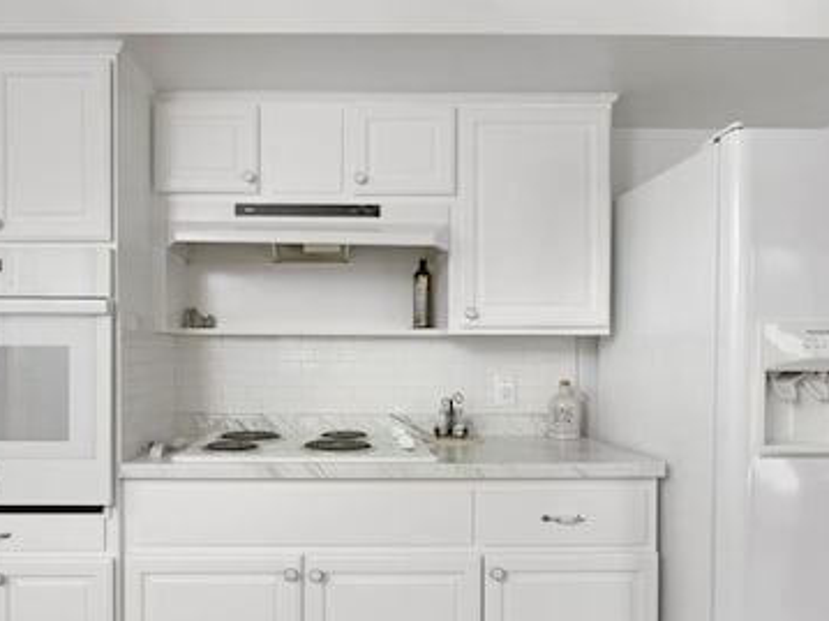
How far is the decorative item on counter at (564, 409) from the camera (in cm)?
308.0
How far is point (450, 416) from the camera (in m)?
3.105
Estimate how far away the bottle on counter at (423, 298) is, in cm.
304.7
